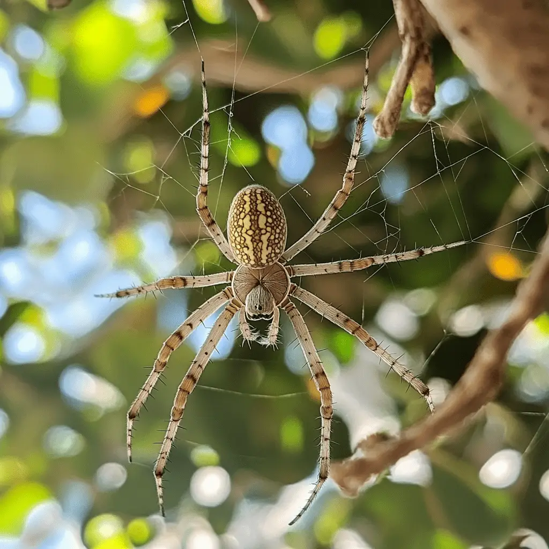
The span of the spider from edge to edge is 4.4 cm.
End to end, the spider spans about 6.4 cm.
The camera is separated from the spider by 7.8 cm.
